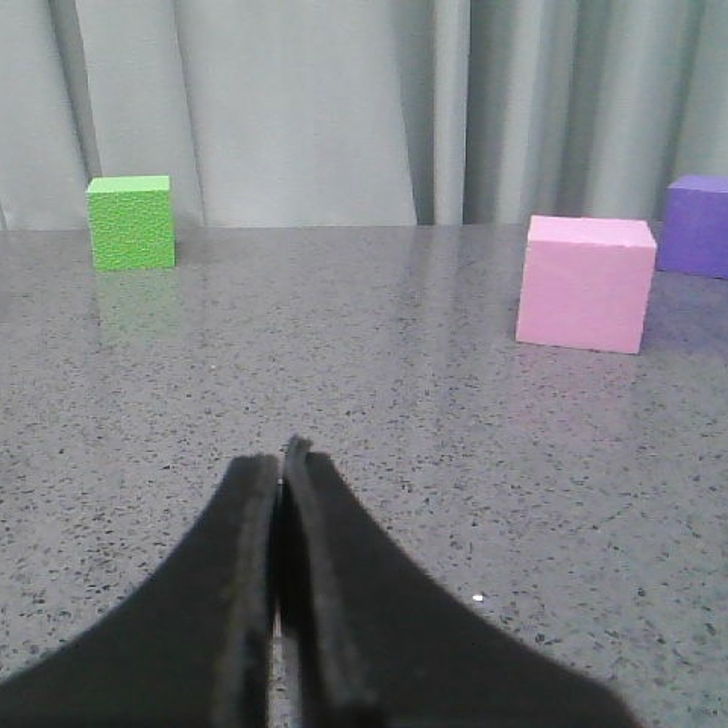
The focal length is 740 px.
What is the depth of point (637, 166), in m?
0.67
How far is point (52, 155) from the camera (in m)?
0.67
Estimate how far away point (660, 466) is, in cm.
29.7
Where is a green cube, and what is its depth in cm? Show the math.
Position in the image: (131, 219)
Opposite edges: (128, 176), (132, 267)
Size in pixels = sqrt((132 - 128)^2 + (267 - 176)^2) = 91 px
Physical size: about 7.1 cm
Distance from the camera = focal length * physical size / size in pixels = 740 * 7.1 / 91 = 57.7 cm
